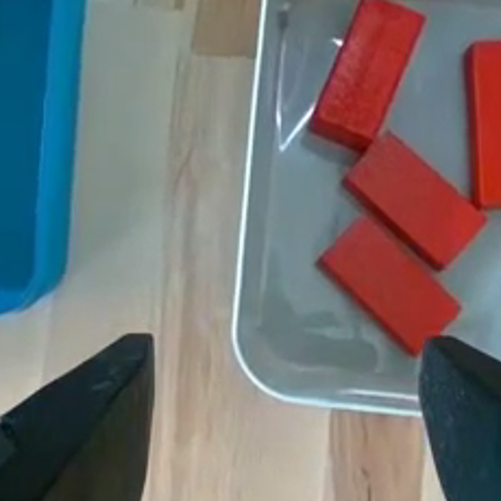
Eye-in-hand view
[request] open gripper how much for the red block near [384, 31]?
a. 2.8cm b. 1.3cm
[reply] a. 2.8cm
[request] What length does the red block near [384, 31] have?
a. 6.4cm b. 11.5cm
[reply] a. 6.4cm
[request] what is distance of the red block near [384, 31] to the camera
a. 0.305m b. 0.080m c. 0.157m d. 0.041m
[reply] a. 0.305m
